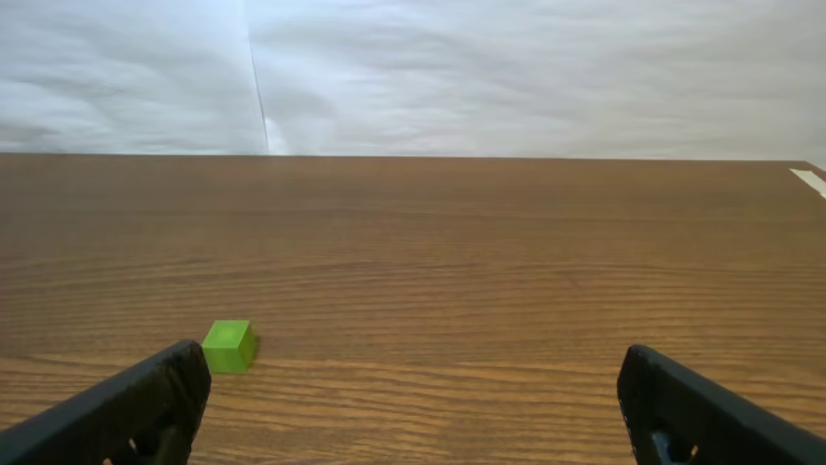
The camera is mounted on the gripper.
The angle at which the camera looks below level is 33°.
